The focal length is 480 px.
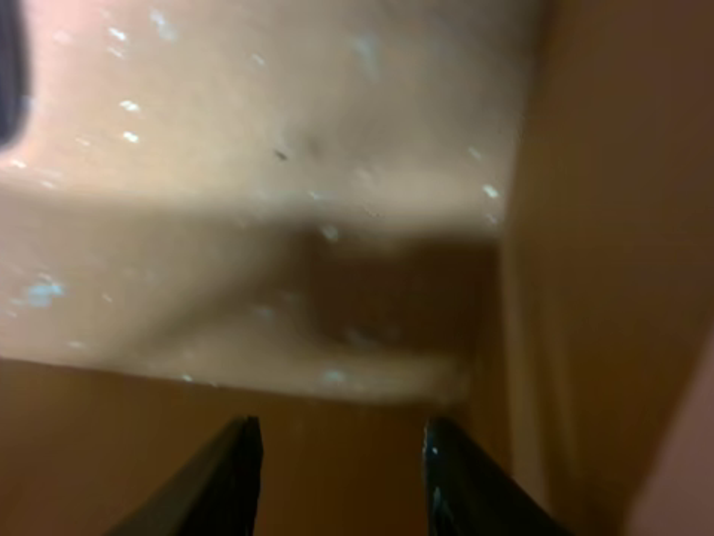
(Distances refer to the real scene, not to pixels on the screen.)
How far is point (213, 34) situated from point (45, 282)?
10.4 centimetres

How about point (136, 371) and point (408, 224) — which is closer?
point (408, 224)

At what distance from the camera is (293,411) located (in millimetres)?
172

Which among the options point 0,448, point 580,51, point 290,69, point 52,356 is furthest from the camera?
point 52,356

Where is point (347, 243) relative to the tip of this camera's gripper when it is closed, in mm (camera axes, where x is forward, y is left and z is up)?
(53, -2, 42)

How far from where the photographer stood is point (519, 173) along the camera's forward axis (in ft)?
0.430

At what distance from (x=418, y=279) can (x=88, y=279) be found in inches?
4.40

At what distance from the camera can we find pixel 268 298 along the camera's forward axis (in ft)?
0.520

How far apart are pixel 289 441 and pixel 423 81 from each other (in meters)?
0.121

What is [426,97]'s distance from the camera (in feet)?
0.419

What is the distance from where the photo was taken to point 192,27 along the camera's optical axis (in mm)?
124

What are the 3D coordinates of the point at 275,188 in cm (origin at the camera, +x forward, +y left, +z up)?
(14.2, 2.4, 2.4)

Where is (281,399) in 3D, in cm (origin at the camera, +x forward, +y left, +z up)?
(17.4, 2.7, -4.8)

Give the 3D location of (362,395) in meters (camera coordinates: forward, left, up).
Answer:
(0.173, -0.002, -0.046)

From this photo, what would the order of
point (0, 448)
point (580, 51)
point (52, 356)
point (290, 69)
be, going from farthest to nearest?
1. point (52, 356)
2. point (0, 448)
3. point (290, 69)
4. point (580, 51)

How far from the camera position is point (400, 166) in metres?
0.136

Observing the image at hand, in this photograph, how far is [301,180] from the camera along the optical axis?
0.140 metres

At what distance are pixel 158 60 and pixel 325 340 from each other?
0.324 ft

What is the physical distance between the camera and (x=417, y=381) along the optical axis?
6.62 inches

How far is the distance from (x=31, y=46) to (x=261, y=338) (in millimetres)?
110

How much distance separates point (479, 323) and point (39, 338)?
157mm

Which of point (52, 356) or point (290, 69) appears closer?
point (290, 69)

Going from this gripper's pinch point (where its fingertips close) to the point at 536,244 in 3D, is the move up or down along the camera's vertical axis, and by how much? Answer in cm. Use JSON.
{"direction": "up", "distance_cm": 4.0}

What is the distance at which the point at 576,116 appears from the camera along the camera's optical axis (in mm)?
102

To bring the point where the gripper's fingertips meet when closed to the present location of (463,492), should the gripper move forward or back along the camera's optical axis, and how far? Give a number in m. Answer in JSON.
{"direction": "back", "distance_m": 0.028}

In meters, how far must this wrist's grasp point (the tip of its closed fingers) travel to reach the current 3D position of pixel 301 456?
0.073

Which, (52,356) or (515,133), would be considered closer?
(515,133)
